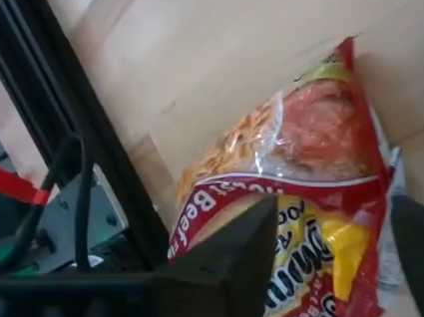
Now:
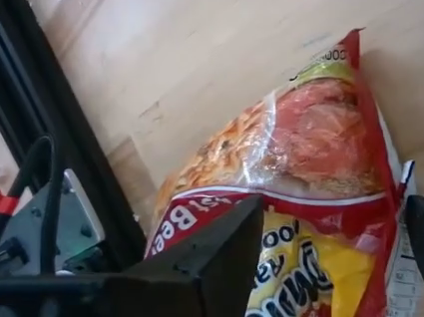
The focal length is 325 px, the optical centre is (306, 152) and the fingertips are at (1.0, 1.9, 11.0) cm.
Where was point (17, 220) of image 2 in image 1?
[47, 213]
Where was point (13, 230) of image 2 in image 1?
[44, 223]
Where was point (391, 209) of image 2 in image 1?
[382, 189]
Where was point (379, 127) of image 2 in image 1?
[371, 120]
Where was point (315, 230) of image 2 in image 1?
[318, 208]
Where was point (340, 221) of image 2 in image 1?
[340, 200]
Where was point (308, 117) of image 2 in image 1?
[311, 112]
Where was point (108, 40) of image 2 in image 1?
[128, 47]
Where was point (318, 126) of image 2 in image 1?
[319, 120]
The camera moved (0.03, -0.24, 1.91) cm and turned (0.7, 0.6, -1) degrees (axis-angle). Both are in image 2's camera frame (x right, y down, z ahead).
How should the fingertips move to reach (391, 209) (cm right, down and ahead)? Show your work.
In image 1: (382, 189)
Lens distortion: small
Without the rotation = (382, 189) rotated by (-0.7, -0.6, 1) degrees = (378, 194)
Shift in y = 194 - 209 = -15 px
Pixels from centre = 194 - 152 = 42 px
Depth = (focal length * move down - pixels from centre * move ahead) / shift = (325 * (-0.24) - 42 * 1.91) / (-15) = (-78 - 80.22) / (-15) = -158.22 / (-15) = 10.5 cm
Right of the camera = (x - centre x) * depth / focal length = (391 - 306) * 10.5 / 325 = 2.7 cm
Down from the camera = (y - centre y) * depth / focal length = (209 - 152) * 10.5 / 325 = 1.8 cm
Offset = (right, down, depth) - fingertips = (2.7, 1.8, 10.5) - (1.0, 1.9, 11.0) = (1.7, -0.1, -0.5) cm
Between the fingers? yes
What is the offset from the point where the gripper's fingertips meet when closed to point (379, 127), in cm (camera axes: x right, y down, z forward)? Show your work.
In image 1: (371, 120)
Lens distortion: small
Without the rotation = (371, 120) rotated by (-0.7, -0.6, 1) degrees = (368, 125)
Shift in x = 368 - 379 = -11 px
Pixels from centre = 368 - 306 = 62 px
Depth = (focal length * move right - pixels from centre * move ahead) / shift = (325 * 0.03 - 62 * 1.91) / (-11) = (9.75 - 118.42) / (-11) = -108.67 / (-11) = 9.9 cm
Right of the camera = (x - centre x) * depth / focal length = (379 - 306) * 9.9 / 325 = 2.2 cm
Down from the camera = (y - centre y) * depth / focal length = (127 - 152) * 9.9 / 325 = -0.8 cm
Offset = (right, down, depth) - fingertips = (2.2, -0.8, 9.9) - (1.0, 1.9, 11.0) = (1.2, -2.7, -1.1) cm
Between the fingers? no
